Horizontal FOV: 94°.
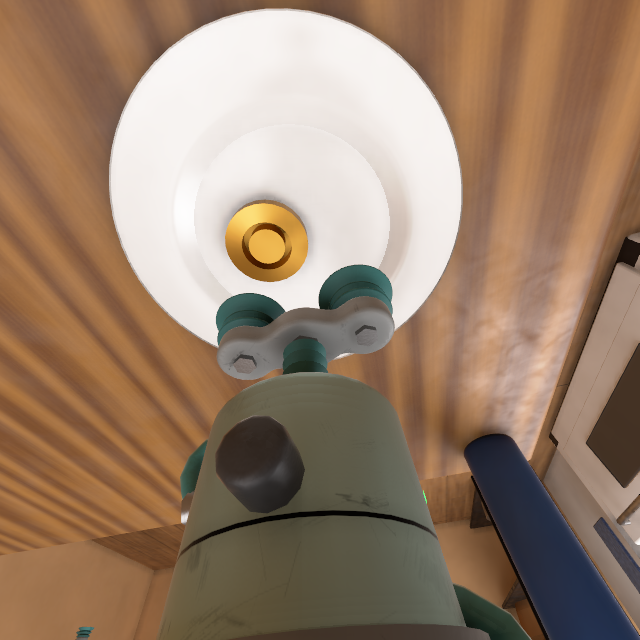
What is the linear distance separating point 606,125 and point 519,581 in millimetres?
2338

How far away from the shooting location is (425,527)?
0.052 meters

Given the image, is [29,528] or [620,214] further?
[620,214]

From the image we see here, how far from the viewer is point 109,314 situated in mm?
260

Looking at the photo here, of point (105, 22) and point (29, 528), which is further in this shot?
point (29, 528)

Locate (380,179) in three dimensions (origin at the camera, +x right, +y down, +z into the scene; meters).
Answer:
(0.041, -0.096, 0.202)

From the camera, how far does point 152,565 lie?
280.4 cm

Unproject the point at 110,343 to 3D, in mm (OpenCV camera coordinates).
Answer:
(-198, 22, 279)

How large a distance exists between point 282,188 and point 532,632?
291.7 centimetres

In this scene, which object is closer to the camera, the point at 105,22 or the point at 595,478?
the point at 105,22

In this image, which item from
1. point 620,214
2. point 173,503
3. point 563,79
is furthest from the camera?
point 620,214

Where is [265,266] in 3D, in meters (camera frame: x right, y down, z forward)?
(-0.042, -0.041, 0.229)

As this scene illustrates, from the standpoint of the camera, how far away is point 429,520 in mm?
55

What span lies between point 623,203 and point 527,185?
3.960 ft

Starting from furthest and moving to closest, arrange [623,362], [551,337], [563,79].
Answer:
[623,362] → [551,337] → [563,79]

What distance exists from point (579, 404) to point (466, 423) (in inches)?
62.00

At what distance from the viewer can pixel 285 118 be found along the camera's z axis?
17.7 cm

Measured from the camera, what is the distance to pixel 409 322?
0.286m

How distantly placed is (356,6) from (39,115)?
0.192 m

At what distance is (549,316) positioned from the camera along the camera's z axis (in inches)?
11.50

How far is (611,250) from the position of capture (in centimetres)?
110.1

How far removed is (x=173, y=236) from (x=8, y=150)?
0.347 feet

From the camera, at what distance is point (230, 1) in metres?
0.153
